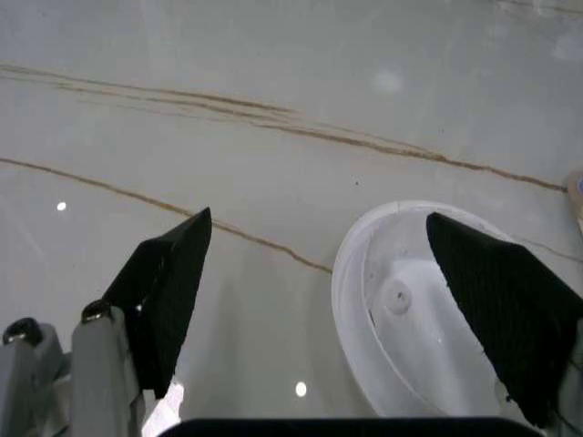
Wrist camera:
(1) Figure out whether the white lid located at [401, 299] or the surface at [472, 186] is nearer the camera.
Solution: The white lid located at [401, 299] is nearer the lens.
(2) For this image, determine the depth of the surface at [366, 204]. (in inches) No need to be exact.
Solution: That's 7 in.
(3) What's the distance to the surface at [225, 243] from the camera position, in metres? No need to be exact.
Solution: It's 0.16 m away.
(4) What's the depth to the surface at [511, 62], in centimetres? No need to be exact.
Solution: The surface at [511, 62] sits about 28 cm away.
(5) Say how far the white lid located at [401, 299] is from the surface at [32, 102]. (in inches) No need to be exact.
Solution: About 11 in.
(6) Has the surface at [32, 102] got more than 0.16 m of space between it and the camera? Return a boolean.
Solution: true
